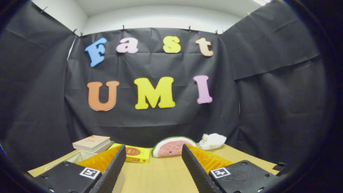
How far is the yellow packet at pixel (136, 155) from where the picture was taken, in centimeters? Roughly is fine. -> Approx. 58 cm
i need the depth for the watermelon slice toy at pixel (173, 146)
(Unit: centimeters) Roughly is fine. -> Approx. 66 cm
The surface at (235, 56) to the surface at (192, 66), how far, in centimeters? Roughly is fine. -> Approx. 53 cm
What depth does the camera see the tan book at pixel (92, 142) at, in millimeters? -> Approx. 560 mm
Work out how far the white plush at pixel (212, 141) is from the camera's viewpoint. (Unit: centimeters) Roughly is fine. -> Approx. 69 cm
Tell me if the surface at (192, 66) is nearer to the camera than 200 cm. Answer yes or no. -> Yes
